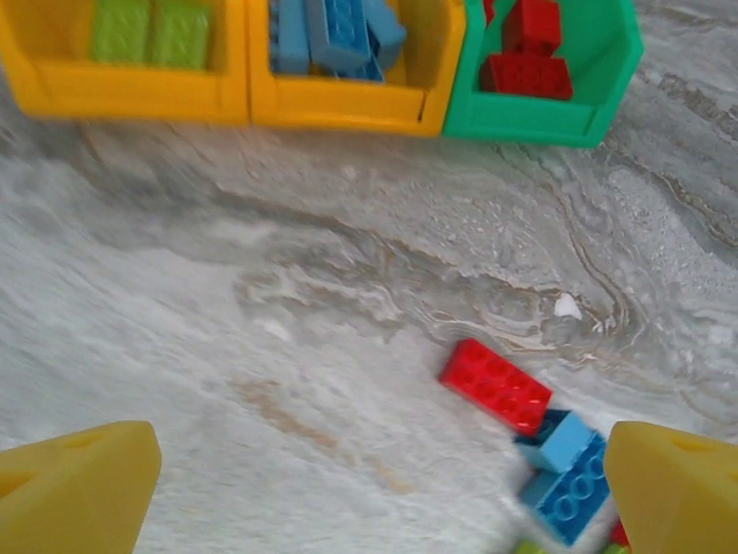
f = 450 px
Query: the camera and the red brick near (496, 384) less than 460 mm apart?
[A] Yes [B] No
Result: [A] Yes
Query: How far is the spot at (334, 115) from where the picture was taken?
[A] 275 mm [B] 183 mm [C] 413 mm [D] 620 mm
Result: [A] 275 mm
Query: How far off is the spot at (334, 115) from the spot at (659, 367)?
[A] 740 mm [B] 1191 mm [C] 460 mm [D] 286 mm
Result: [D] 286 mm
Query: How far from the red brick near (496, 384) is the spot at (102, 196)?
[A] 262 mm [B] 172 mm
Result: [A] 262 mm
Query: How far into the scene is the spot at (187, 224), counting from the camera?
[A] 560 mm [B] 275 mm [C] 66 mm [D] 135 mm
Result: [B] 275 mm
